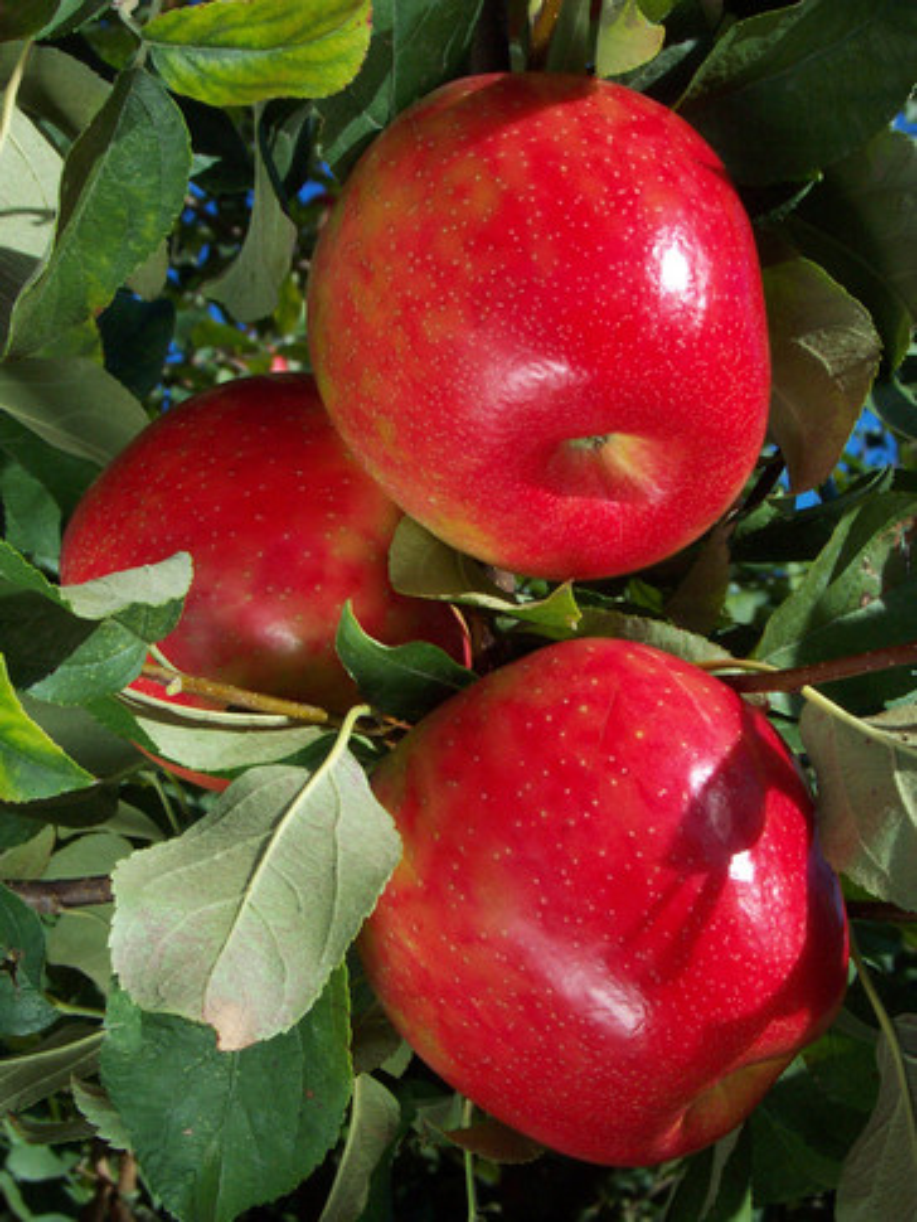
<question>Find the true width of the apple at pixel column 603, row 900.
[1] 8 cm [2] 16 cm [3] 11 cm</question>
<answer>1</answer>
<question>How much distance lies between the cluster of apples at pixel column 537, row 459 and the green leaf at pixel column 255, row 900, point to point?
[1] 2 cm [2] 3 cm [3] 5 cm [4] 8 cm</question>
<answer>4</answer>
<question>What is the longest measurement of the cluster of apples at pixel column 537, row 459?
[1] 4 cm [2] 6 cm [3] 10 cm [4] 16 cm</question>
<answer>4</answer>
<question>From where this photo was taken, how far away is the cluster of apples at pixel column 537, row 459?
[1] 31 cm [2] 59 cm</question>
<answer>1</answer>
